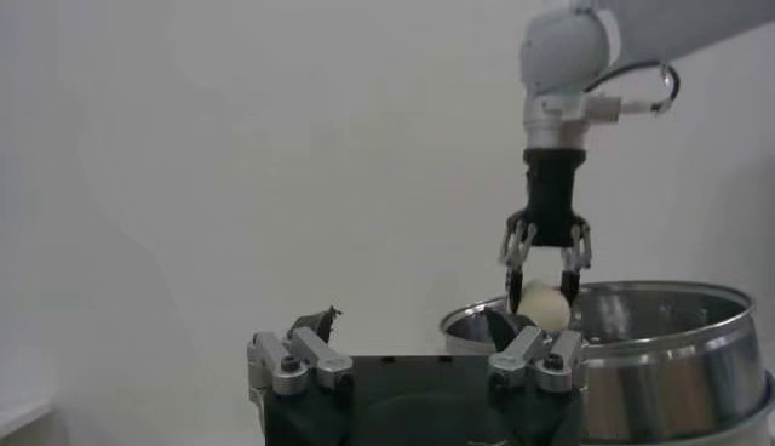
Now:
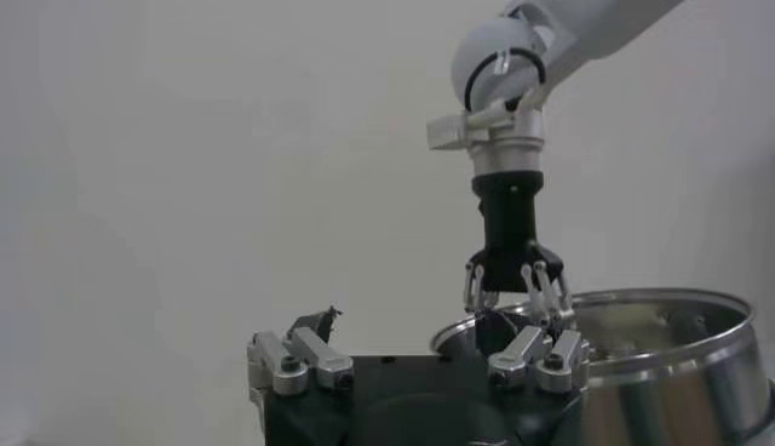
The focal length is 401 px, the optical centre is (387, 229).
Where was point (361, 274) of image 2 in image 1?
[372, 257]
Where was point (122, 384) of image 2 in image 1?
[140, 354]
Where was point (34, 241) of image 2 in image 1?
[59, 214]
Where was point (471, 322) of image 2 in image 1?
[479, 308]
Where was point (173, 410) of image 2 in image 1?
[188, 380]
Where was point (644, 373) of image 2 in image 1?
[644, 357]
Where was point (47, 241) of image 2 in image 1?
[71, 215]
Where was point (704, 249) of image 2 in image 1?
[712, 245]
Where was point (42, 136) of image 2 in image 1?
[67, 112]
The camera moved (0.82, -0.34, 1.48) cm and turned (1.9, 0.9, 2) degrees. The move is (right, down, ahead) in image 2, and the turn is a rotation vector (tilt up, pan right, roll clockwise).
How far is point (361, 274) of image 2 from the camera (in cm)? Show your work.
Match in image 1: (372, 257)
Lens distortion: small
Corrected for the turn = (372, 257) rotated by (-1.9, -0.9, -2) degrees = (367, 271)
Disparity in x = 367 - 361 = 6 px, too small to triangulate
Depth ~ 71.1 cm
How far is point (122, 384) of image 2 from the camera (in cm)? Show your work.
Match in image 1: (140, 354)
Lens distortion: small
Corrected for the turn = (140, 354) rotated by (-1.9, -0.9, -2) degrees = (133, 379)
Disparity in x = 133 - 122 = 11 px
Pixels from centre = 133 - 387 = -254 px
Depth = (focal length * move right - pixels from centre * move ahead) / disparity = (401 * 0.82 - (-254) * 1.48) / 11 = (328.82 - (-375.92)) / 11 = 704.74 / 11 = 64.1 cm
